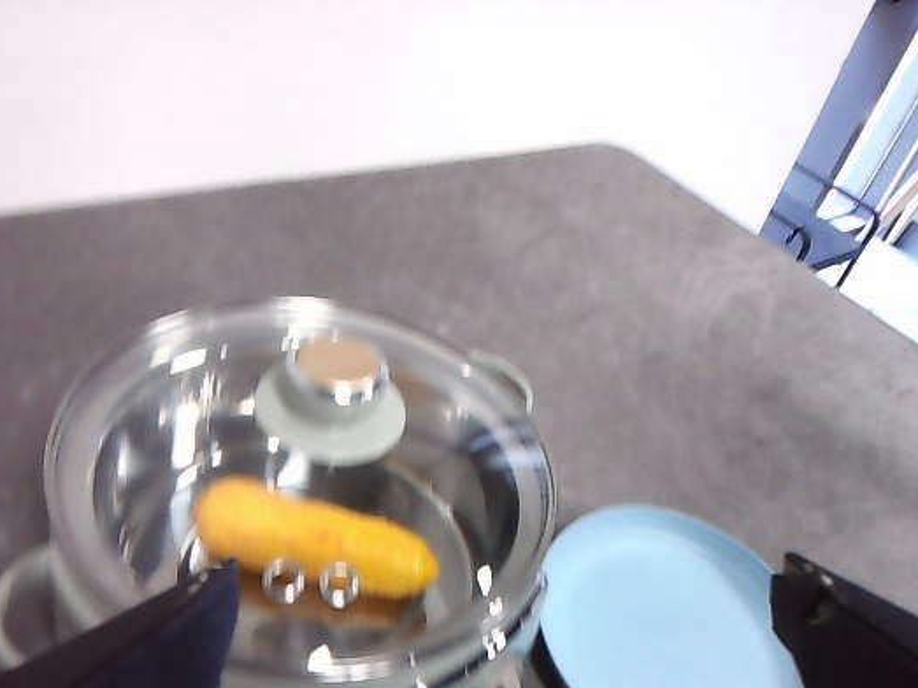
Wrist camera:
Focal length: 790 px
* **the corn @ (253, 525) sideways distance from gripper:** left 13.2 centimeters
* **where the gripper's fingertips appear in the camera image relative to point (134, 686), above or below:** above
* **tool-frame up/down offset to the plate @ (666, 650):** down 25.4 centimeters
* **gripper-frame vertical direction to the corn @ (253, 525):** down
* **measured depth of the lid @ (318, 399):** 35.8 centimeters
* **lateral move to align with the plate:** right 10.3 centimeters
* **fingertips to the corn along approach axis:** 25.2 centimeters
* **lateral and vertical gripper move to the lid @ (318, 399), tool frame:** left 8.6 centimeters, then down 4.4 centimeters
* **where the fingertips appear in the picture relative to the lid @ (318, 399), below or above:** below
